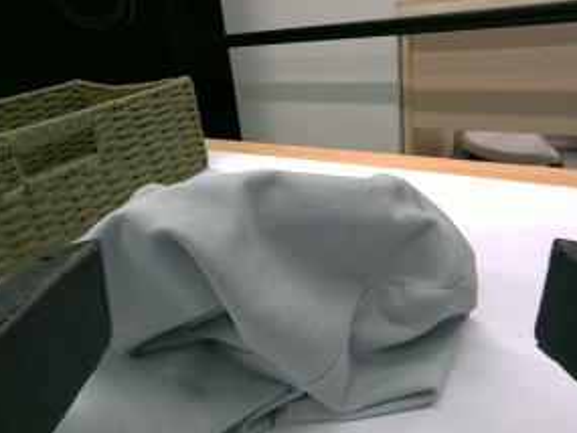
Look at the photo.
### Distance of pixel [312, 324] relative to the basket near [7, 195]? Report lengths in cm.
32.4 centimetres.

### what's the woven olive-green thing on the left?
a basket

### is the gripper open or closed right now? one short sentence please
the gripper is open.

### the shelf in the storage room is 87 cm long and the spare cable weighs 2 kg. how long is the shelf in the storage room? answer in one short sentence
the shelf in the storage room is 87 cm long.

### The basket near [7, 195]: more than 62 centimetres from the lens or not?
No.

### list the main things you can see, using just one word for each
basket, fabric, table, gripper

